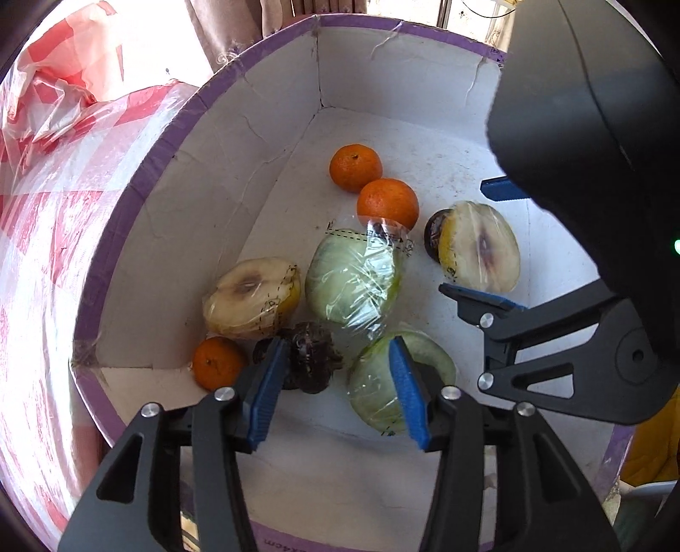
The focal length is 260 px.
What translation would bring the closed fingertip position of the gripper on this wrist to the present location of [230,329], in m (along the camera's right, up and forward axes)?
(-0.058, 0.008, 0.001)

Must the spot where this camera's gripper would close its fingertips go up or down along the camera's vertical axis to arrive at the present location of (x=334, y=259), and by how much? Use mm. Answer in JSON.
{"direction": "up", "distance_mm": 46}

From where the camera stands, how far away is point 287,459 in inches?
4.05

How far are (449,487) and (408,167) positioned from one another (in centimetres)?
22.9

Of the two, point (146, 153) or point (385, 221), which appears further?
point (385, 221)

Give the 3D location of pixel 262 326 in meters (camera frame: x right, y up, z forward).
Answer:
(-0.039, -0.025, 0.130)

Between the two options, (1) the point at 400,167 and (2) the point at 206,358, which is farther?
(1) the point at 400,167

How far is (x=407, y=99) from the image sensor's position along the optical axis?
208mm

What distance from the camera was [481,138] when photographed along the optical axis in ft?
0.702

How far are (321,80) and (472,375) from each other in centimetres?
29.4

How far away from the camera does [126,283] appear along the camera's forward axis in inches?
3.57

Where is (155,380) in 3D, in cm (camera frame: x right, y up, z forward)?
(-9.7, -5.4, 10.6)

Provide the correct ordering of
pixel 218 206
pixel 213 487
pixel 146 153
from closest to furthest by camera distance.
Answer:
pixel 213 487 → pixel 146 153 → pixel 218 206

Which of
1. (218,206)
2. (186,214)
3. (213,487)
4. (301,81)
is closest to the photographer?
(213,487)

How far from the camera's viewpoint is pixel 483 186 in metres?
0.142

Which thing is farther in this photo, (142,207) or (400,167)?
(400,167)

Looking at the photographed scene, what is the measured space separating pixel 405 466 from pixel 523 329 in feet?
0.340

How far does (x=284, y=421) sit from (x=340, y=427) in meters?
0.036

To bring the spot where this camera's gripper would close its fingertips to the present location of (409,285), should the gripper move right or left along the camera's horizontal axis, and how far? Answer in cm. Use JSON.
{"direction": "right", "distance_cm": 5.0}

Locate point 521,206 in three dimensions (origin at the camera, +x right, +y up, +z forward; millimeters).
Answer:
(175, 70, 200)

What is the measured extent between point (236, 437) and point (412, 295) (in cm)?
14.7

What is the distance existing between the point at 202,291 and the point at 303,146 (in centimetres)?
16.0

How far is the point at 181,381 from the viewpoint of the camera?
0.128m

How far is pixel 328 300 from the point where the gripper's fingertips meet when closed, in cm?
3.0

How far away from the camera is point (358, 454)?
12.7 cm

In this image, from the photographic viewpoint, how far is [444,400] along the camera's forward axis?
0.070 meters

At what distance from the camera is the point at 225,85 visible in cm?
11.4
